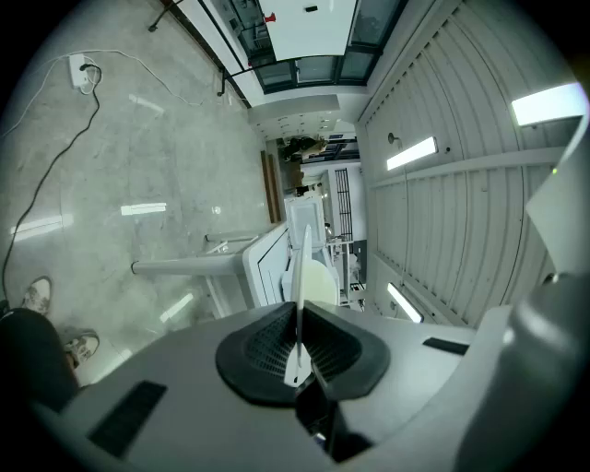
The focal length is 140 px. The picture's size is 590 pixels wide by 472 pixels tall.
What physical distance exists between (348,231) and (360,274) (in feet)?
4.782

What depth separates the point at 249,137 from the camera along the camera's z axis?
2.332m

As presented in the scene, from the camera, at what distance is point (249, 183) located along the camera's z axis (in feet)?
7.459

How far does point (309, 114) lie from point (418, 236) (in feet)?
10.350

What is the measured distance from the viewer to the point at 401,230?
8.472ft

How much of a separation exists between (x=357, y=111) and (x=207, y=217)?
4086 millimetres

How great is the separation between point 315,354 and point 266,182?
3445 mm

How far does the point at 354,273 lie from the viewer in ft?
13.567

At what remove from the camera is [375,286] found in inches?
152.72

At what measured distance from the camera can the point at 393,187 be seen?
8.660ft

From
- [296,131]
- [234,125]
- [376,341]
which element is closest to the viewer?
[376,341]

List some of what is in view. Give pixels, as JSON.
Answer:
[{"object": "dish", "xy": [301, 268]}]

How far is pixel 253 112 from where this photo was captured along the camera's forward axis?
2.251m

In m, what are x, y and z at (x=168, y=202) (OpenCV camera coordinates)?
(-0.911, -0.229, 0.772)

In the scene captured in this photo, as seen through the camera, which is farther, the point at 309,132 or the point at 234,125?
the point at 309,132

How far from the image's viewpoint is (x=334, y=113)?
2.296 metres

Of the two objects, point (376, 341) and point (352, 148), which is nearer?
point (376, 341)

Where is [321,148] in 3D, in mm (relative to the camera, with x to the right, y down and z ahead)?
(776, -2679, 3924)
